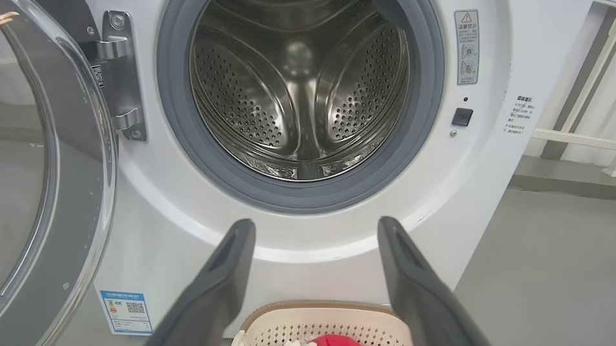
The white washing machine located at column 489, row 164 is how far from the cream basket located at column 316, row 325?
35 centimeters

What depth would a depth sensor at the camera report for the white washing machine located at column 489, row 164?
40 centimeters

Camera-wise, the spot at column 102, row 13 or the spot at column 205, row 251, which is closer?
the spot at column 102, row 13

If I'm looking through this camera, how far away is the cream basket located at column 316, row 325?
50 centimeters

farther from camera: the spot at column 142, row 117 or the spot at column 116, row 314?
the spot at column 116, row 314

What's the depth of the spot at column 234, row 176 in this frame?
42 centimeters

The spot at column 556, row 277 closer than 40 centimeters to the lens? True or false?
false

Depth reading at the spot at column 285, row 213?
45 centimeters

